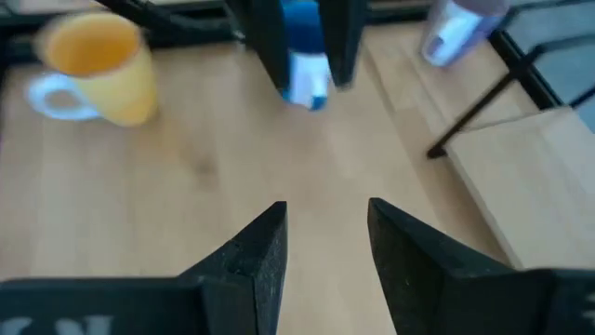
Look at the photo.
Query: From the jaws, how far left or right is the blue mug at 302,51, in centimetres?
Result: 0.5 cm to the left
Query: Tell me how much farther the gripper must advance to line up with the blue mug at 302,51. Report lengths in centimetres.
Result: 25.7 cm
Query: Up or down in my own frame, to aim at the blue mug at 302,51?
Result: up
